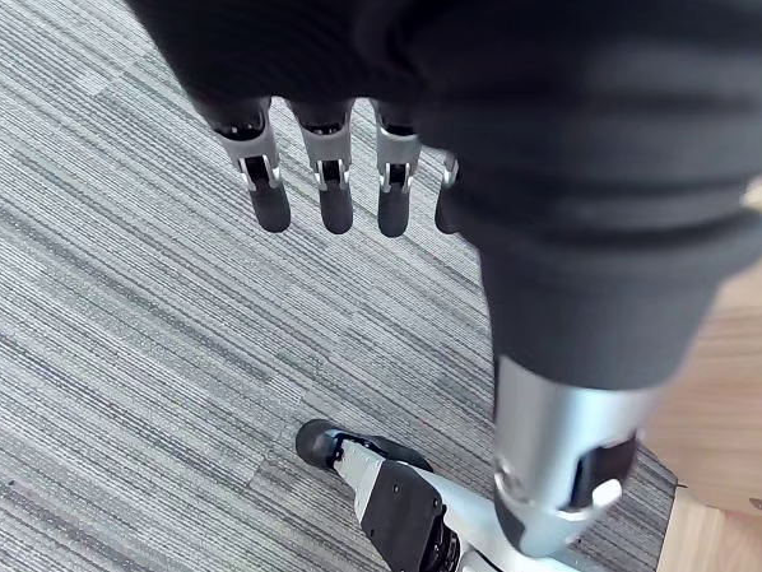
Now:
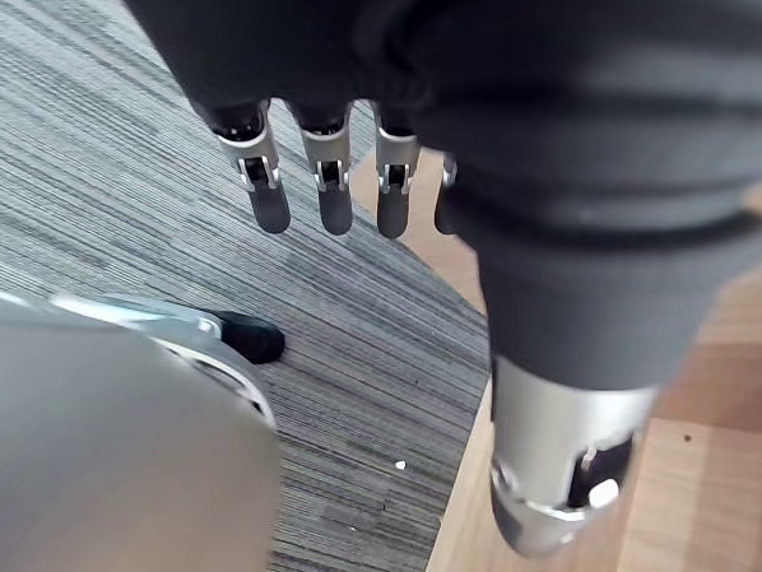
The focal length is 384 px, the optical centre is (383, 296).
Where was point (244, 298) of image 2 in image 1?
[393, 422]
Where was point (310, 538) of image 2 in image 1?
out of view
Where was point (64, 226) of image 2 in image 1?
[236, 337]
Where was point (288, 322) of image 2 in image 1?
[437, 453]
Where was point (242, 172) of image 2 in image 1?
on the gripper
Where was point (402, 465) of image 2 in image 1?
out of view
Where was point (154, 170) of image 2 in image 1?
[321, 283]
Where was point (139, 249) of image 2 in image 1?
[300, 363]
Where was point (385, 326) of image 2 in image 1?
hidden
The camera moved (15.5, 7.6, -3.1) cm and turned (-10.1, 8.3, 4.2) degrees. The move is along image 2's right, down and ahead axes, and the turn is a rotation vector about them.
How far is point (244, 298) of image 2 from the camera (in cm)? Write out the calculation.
In image 1: (393, 422)
Lens distortion: small
With the camera's turn undone = (393, 422) rotated by (10.1, -8.3, -4.2) degrees = (344, 352)
Shift in x = 344 - 244 = 100 px
Pixels from centre = 344 - 383 = -39 px
Depth = (focal length * move right - pixels from centre * move ahead) / shift = (384 * 15.5 - (-39) * (-3.1)) / 100 = (5952 - 120.9) / 100 = 5831.1 / 100 = 58.3 cm
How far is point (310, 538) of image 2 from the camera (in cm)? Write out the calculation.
In image 1: out of view, so can't triangulate
Estimated depth: about 57.6 cm
